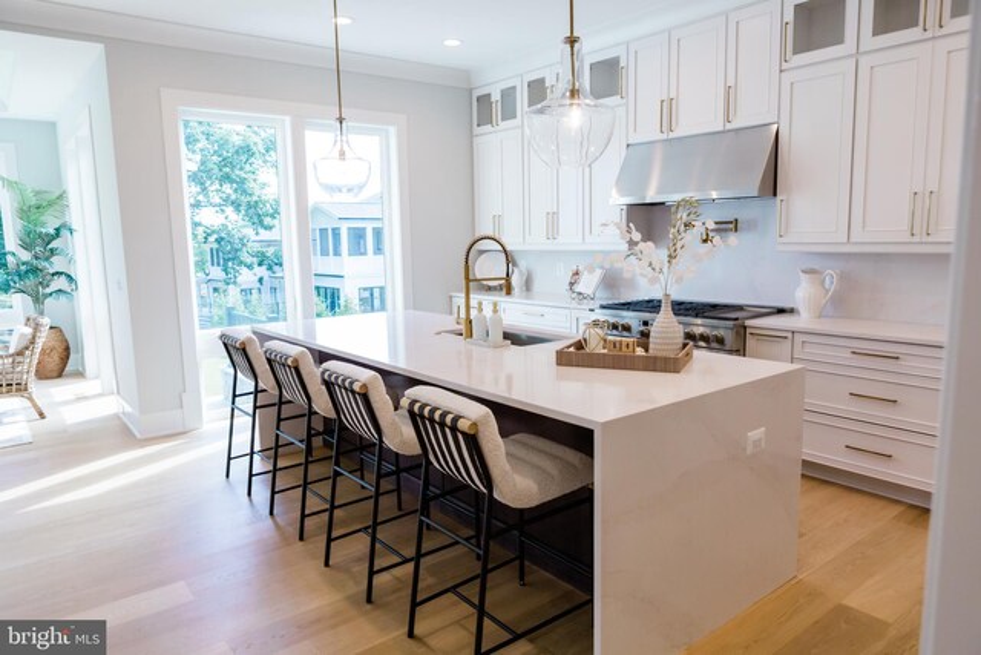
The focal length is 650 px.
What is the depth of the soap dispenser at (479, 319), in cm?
308.6
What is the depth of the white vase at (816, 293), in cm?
386.9
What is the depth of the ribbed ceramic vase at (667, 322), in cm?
252.7
